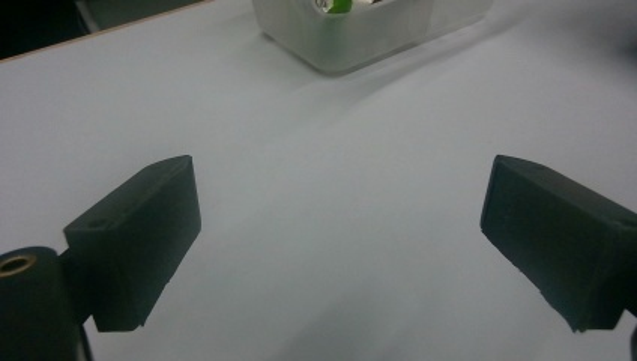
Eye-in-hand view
In this image, the depth of the surface at (17, 179) is roughly 20cm.
The distance between the lens and the surface at (613, 72) is 26cm.
Straight-line distance, the surface at (335, 262) to the surface at (17, 179): 20cm.
The distance separating the surface at (613, 72) and the surface at (135, 263) is roughly 36cm.
Of the surface at (505, 221) and the surface at (335, 262), the camera is farther from the surface at (335, 262).
The estimated depth of the surface at (164, 110) from the camera is 24cm.
